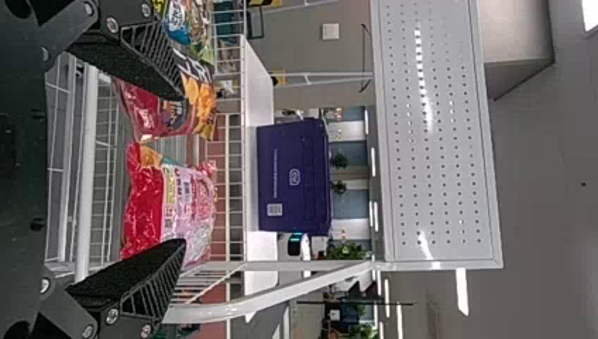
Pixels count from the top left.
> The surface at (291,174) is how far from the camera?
Depth: 5 feet.
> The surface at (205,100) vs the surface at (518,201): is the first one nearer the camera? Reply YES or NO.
YES.
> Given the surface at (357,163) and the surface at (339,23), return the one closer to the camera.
The surface at (339,23).
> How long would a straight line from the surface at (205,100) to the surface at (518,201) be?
Around 9 feet.
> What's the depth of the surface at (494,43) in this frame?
7 feet, roughly.
